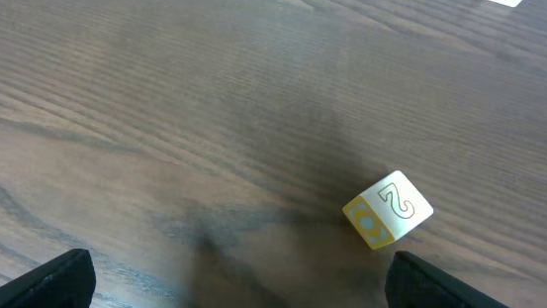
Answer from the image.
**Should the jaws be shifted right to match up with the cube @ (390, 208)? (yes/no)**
yes

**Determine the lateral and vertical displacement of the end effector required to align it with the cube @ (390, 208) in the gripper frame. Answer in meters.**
0.082 to the right, 0.029 down

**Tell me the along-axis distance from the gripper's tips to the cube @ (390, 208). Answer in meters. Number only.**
0.070

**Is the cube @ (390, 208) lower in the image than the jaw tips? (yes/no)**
no

